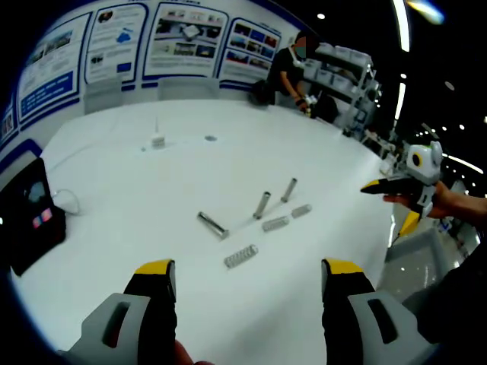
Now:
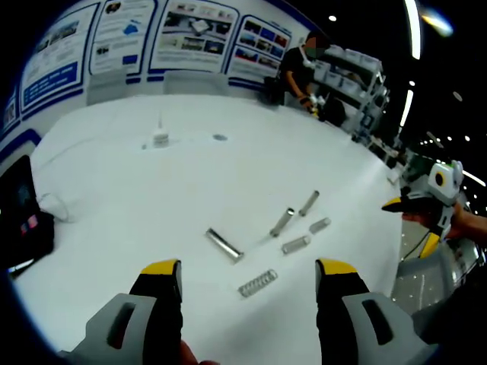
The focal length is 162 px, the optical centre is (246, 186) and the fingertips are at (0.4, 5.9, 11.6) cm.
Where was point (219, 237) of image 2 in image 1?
[208, 220]
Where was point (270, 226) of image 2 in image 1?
[253, 209]
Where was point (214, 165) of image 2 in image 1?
[206, 162]
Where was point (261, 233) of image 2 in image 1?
[246, 216]
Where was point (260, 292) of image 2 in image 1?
[243, 264]
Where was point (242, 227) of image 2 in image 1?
[228, 211]
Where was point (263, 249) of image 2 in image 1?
[247, 228]
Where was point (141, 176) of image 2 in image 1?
[141, 173]
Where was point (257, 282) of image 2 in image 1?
[240, 255]
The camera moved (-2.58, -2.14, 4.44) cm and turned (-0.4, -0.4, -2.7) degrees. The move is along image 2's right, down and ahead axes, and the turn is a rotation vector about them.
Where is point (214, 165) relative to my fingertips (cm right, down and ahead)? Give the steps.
Match in image 1: (206, 162)
Lens distortion: small
With the camera's turn undone = (206, 162) rotated by (0.4, 0.4, 2.7) degrees = (208, 159)
Shift in x = 208 − 214 = -6 px, too small to triangulate
Depth by eye ≈ 33.6 cm
Right of the camera = (x − centre x) × depth / focal length = (214 − 246) × 33.6 / 162 = -6.6 cm
Down from the camera = (y − centre y) × depth / focal length = (165 − 186) × 33.6 / 162 = -4.4 cm
From the fingertips = (right, down, depth) − fingertips = (-6.6, -4.4, 33.6) − (0.4, 5.9, 11.6) = (-7.0, -10.3, 22.0) cm
Would the fingertips close on that exact spot? no
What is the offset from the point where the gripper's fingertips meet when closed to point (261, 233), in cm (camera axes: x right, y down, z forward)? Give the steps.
Match in image 1: (246, 216)
Lens distortion: too large to triangulate
Depth by eye ≈ 24.1 cm
Right of the camera ≈ 2.4 cm
Down from the camera ≈ 7.3 cm
From the fingertips = (right, down, depth) − fingertips = (2.4, 7.3, 24.1) − (0.4, 5.9, 11.6) = (2.0, 1.4, 12.5) cm
Would the fingertips close on that exact spot? no
